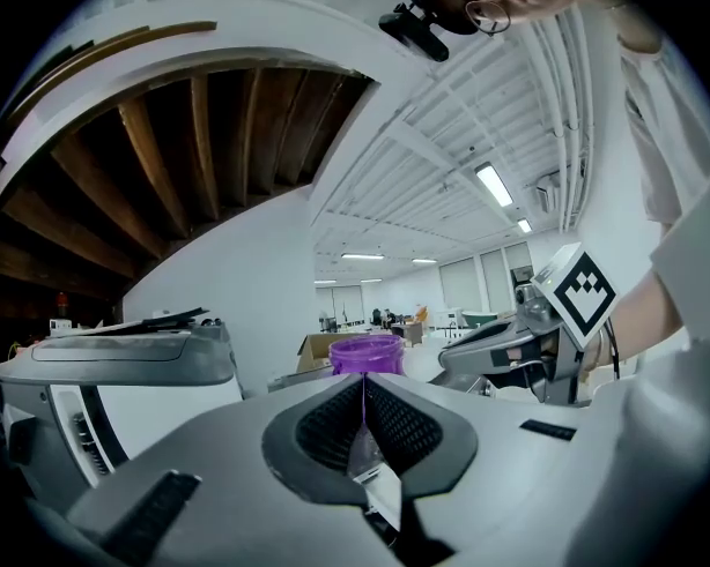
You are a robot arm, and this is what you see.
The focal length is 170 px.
[request] Tell me: pixel [389, 149] or the tub at [367, 353], which is nearer the camera?
[reply] tub at [367, 353]
[request] Tell me how far into the scene pixel [337, 256] sits, measured from the camera. Give it in feet. Digits only.
[reply] 14.1
[request] Which is closer: pixel [399, 198], pixel [297, 158]?
[reply] pixel [297, 158]
[request] Which is closest to the camera between pixel [445, 207] and pixel [287, 342]?
[reply] pixel [287, 342]
[request] Is pixel [474, 298] less than 9 feet away from where the picture was taken?
[reply] No.
